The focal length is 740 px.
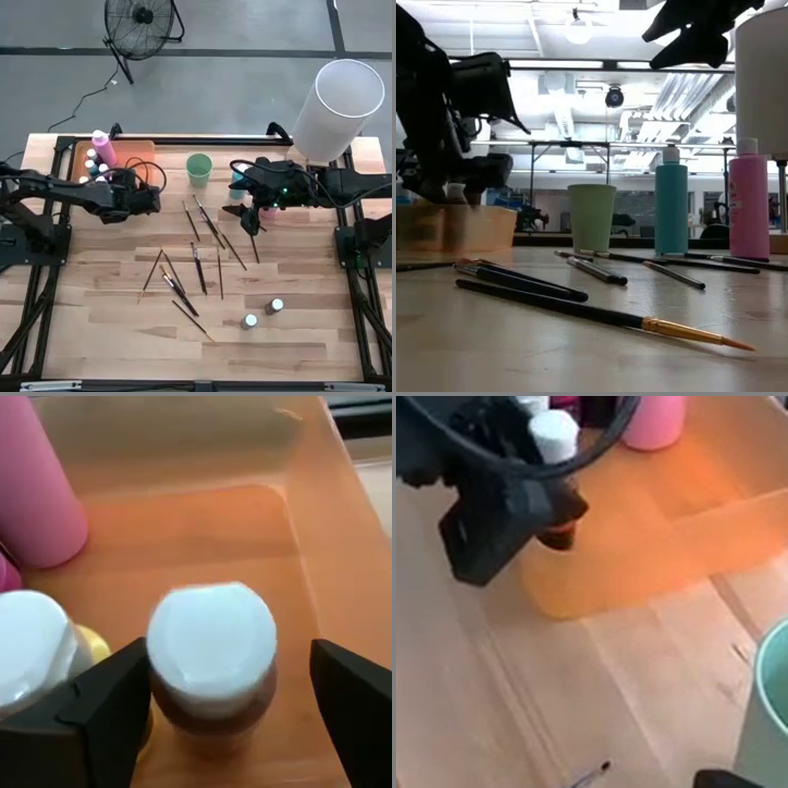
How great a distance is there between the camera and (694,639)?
459 millimetres

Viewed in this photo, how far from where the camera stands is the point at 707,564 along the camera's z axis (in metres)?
0.477

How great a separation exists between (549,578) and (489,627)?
54 millimetres

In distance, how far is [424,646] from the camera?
437 millimetres

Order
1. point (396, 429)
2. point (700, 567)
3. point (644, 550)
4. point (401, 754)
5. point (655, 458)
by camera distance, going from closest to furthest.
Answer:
point (396, 429) → point (401, 754) → point (644, 550) → point (700, 567) → point (655, 458)

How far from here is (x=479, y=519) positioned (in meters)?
0.331

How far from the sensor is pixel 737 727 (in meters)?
0.419

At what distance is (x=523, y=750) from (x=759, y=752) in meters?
0.129

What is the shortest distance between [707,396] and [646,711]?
0.248m

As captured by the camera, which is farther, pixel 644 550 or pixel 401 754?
pixel 644 550

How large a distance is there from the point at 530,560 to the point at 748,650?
139mm

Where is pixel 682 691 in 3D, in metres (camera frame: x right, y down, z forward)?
(0.049, 0.057, 0.432)

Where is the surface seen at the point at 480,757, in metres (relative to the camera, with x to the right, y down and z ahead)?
(-0.060, 0.089, 0.390)

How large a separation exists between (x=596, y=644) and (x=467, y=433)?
0.162 metres

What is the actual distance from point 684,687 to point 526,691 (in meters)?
0.090

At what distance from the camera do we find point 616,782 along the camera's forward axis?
1.275ft

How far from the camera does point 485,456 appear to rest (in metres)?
0.295

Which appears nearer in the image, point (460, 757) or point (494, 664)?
point (460, 757)

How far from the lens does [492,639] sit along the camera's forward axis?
44.5 centimetres

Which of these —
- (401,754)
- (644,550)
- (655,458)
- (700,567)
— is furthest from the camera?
(655,458)

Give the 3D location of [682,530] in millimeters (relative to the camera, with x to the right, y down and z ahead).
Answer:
(47, -33, 432)

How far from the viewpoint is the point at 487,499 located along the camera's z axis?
329mm

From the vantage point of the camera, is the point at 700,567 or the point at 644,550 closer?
the point at 644,550
